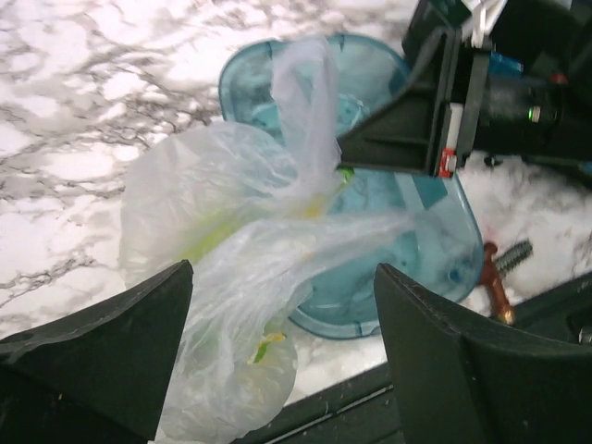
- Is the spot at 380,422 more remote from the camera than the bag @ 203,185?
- yes
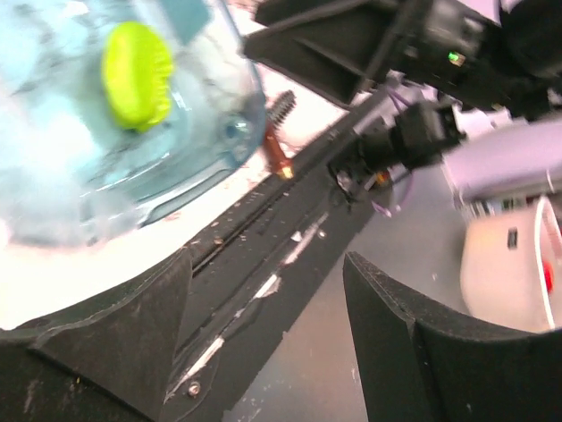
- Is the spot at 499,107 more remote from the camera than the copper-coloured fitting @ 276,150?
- no
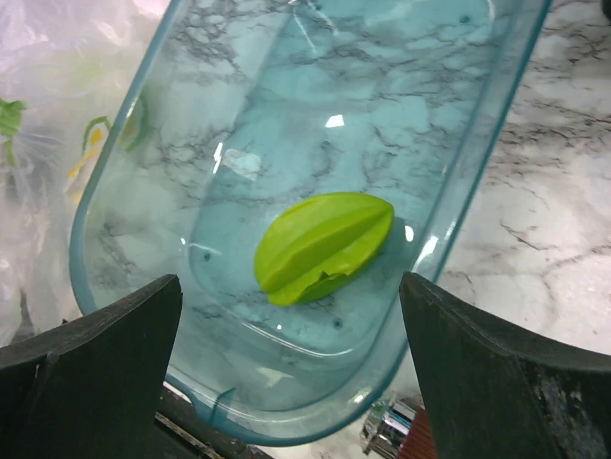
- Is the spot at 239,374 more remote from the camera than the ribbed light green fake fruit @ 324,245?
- yes
